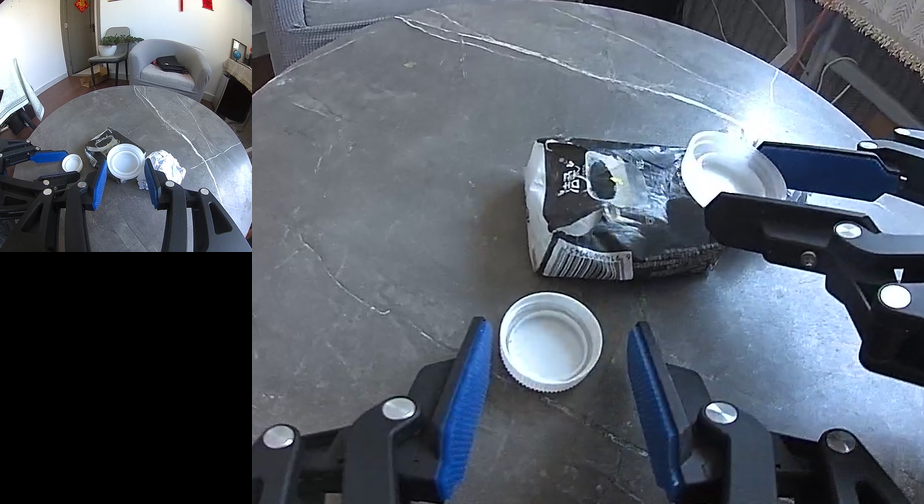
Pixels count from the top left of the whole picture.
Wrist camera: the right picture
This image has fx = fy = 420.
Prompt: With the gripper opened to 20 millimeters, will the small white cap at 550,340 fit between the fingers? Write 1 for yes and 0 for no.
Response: 0

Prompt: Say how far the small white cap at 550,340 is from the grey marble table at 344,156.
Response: 127 millimeters

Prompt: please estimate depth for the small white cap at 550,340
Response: 132 millimeters

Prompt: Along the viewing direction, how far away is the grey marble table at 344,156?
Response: 175 millimeters

